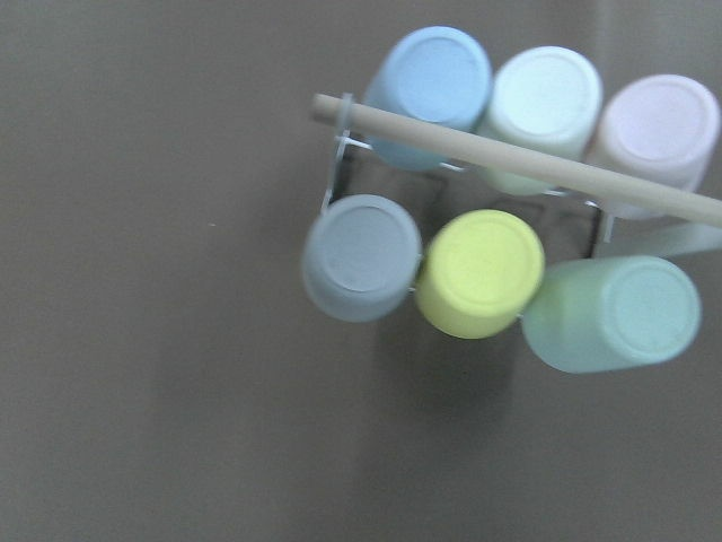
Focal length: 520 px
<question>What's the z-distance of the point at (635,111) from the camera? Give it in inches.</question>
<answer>Measured from the camera, the point at (635,111) is 11.2 inches away.</answer>
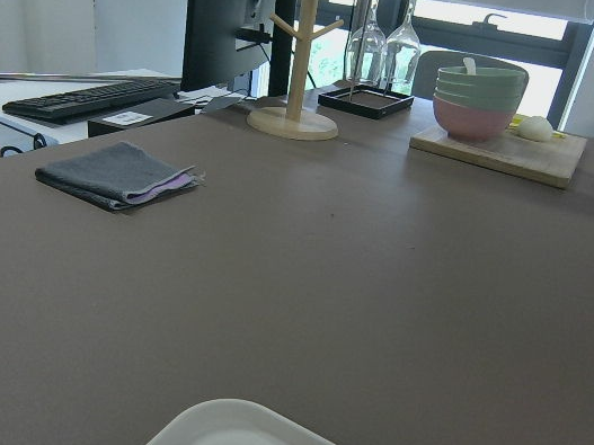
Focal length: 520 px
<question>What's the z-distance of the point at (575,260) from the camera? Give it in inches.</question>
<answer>Measured from the camera, the point at (575,260) is 21.0 inches away.</answer>
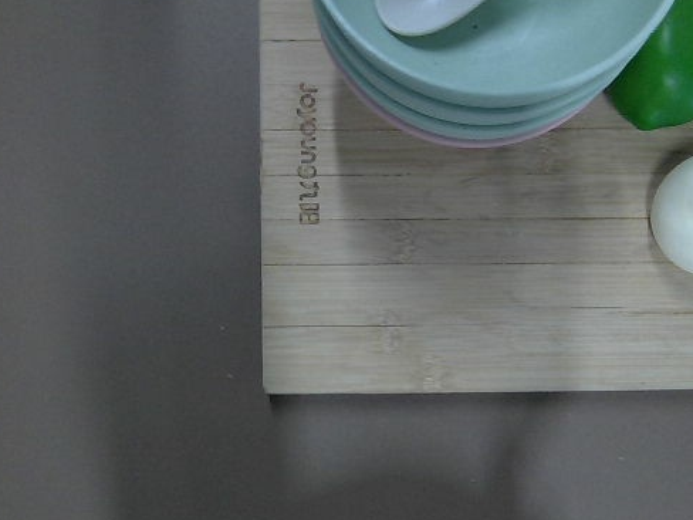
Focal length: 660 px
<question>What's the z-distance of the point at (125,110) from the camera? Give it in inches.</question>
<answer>Measured from the camera, the point at (125,110) is 13.9 inches away.</answer>
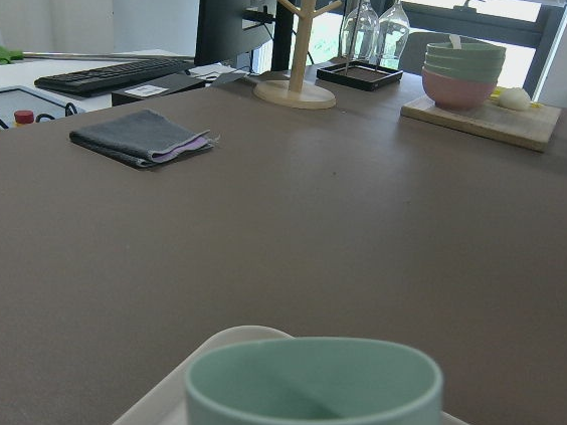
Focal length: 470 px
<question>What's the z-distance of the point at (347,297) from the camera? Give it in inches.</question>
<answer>Measured from the camera, the point at (347,297) is 13.5 inches away.</answer>
